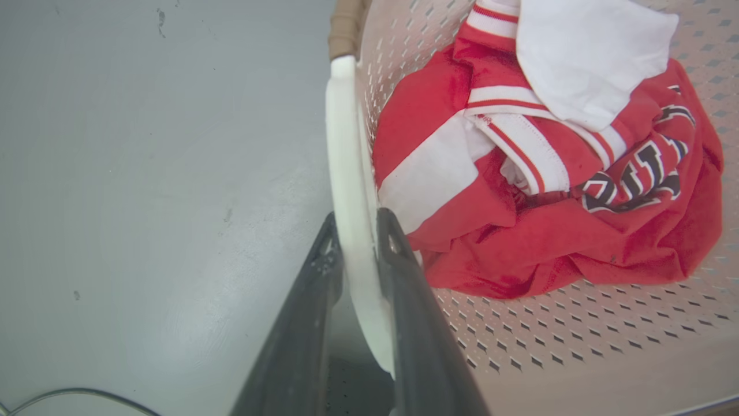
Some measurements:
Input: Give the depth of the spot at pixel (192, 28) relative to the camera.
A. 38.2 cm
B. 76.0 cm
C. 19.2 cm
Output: A
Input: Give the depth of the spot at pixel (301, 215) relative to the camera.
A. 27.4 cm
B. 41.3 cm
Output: B
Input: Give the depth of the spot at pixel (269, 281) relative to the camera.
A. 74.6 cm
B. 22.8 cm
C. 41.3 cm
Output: C
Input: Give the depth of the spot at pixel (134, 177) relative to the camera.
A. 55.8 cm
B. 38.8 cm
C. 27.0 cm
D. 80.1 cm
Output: B
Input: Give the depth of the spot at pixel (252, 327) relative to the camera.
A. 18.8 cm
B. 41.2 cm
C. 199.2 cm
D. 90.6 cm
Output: B
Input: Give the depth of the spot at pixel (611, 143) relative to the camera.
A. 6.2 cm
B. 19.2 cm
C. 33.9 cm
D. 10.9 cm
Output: B
